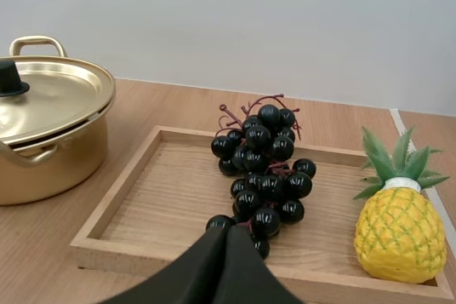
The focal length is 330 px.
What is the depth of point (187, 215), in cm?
27.5
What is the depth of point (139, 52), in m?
0.467
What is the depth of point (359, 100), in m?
0.477
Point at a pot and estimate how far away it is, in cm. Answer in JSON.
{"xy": [51, 100], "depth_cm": 28.3}
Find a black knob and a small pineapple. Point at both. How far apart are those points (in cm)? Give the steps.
Black knob: pixel (7, 83), depth ≈ 27.2 cm
Small pineapple: pixel (401, 232), depth ≈ 20.8 cm
Offset across the image ≈ 32.0 cm
Depth offset = 27.2 - 20.8 = 6.4 cm
Straight-line distance = √(offset across the image² + depth offset²) = √(32.0² + 6.4²) = 32.6 cm
